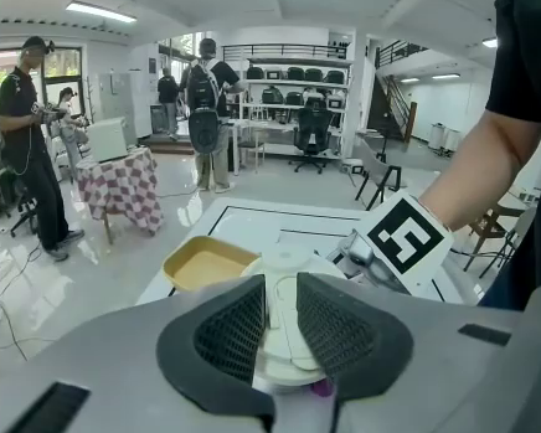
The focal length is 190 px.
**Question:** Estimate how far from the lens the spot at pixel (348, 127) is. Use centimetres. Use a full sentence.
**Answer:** The depth of the spot at pixel (348, 127) is 366.9 centimetres.

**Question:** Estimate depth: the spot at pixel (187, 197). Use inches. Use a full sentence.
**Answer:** The camera sees the spot at pixel (187, 197) at a depth of 91.4 inches.

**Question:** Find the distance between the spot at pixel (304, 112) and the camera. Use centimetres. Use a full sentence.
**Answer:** The spot at pixel (304, 112) sits 276.1 centimetres from the camera.

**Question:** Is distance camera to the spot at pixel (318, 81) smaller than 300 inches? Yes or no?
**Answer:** Yes

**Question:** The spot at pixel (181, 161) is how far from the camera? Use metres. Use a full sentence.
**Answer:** The depth of the spot at pixel (181, 161) is 3.434 metres.

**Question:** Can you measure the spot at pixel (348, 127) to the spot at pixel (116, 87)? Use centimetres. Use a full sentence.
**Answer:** The distance from the spot at pixel (348, 127) to the spot at pixel (116, 87) is 556.9 centimetres.

